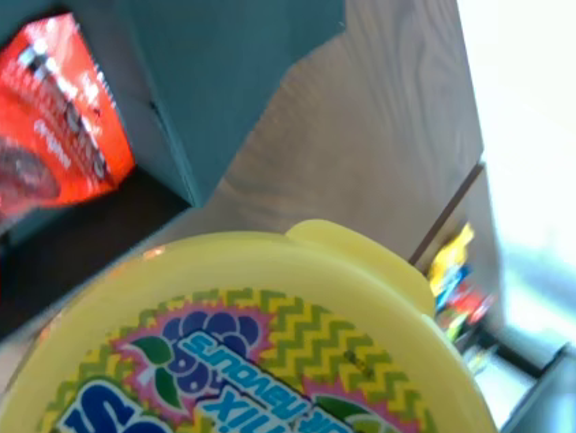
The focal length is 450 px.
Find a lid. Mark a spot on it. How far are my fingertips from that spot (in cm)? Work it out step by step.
Where the fingertips would meet: pixel (235, 402), depth ≈ 9.5 cm
Lid: pixel (246, 368), depth ≈ 6.4 cm
Ahead = object depth − fingertip depth = 6.4 − 9.5 = -3.1 cm
Right of the fingertips ≈ 0.2 cm
Down from the fingertips ≈ -1.6 cm
Distance = √(ahead² + right² + down²) = √((-3.1)² + 0.2² + (-1.6)²) = 3.5 cm
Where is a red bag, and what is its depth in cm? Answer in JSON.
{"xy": [22, 149], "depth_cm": 24.3}
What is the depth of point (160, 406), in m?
0.063
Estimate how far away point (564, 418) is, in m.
1.158
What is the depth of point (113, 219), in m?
0.294
